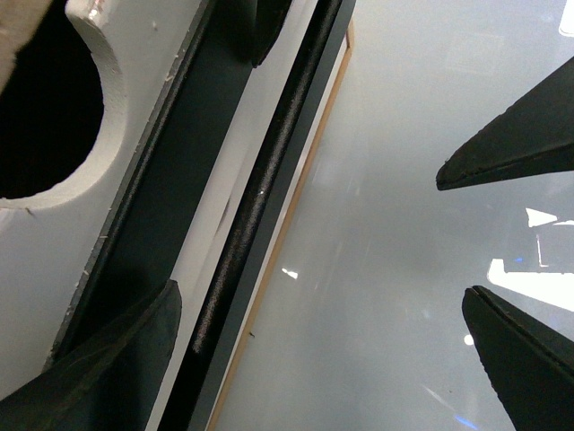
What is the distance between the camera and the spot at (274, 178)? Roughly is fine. Maybe 10 cm.
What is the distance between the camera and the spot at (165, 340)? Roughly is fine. Maybe 9 cm.
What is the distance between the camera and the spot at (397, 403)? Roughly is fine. Maybe 22 cm.
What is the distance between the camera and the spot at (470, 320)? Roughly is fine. Maybe 10 cm.
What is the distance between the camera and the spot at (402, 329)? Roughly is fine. Maybe 23 cm.
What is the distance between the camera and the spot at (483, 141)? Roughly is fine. Maybe 10 cm.
